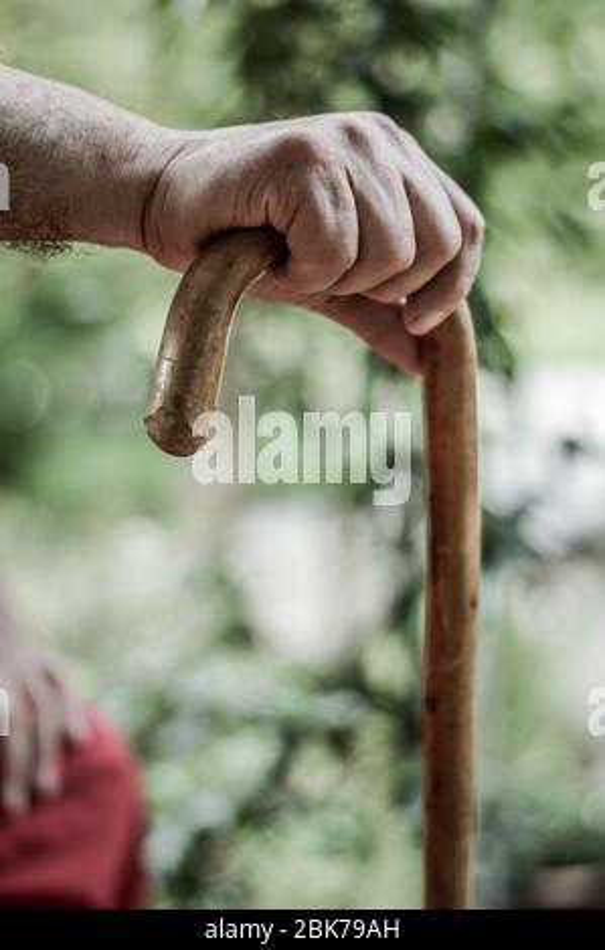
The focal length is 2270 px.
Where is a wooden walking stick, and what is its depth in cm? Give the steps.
Location: (444, 496)
Edge pixels: (231, 235), (468, 902)
Size in pixels = sqrt((468 - 231)^2 + (902 - 235)^2) = 708 px
True size ≈ 25.0 cm
Distance = focal length * true size / size in pixels = 2270 * 25.0 / 708 = 80.2 cm
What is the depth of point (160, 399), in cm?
68.2
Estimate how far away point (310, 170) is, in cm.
71.2
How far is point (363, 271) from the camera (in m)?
0.728
